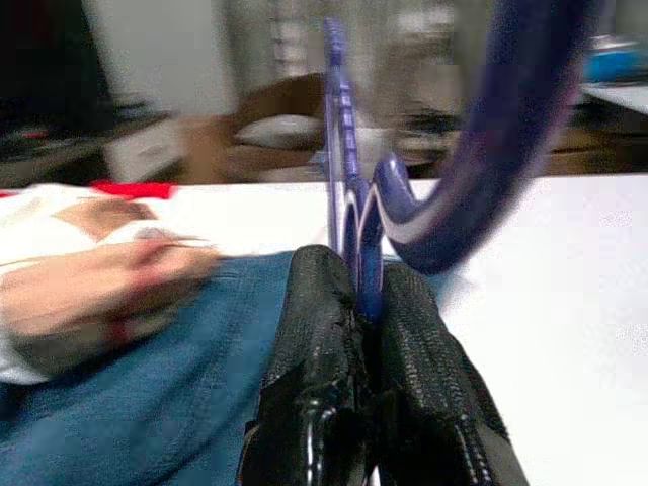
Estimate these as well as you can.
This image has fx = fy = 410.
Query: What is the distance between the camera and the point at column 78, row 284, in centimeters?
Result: 22.9 centimeters
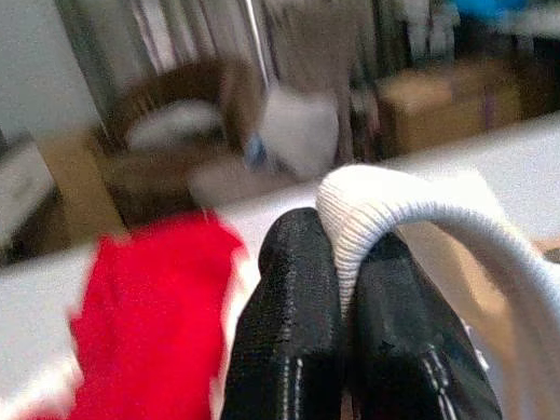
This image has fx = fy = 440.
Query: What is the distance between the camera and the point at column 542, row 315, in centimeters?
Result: 7.0 centimeters
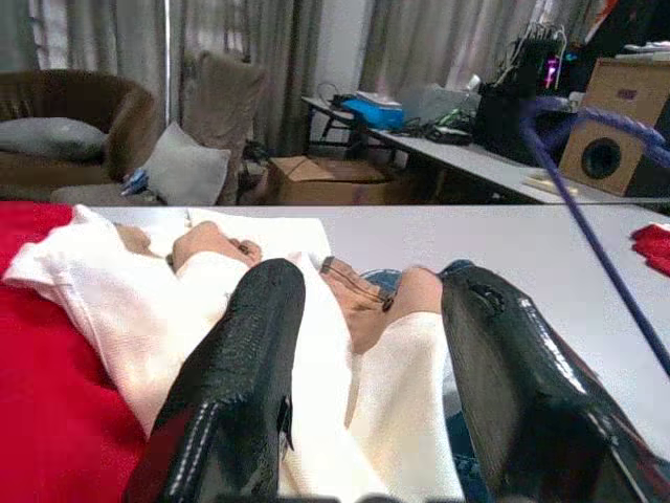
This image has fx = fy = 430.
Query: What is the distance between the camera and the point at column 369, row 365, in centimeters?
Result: 21.1 centimeters
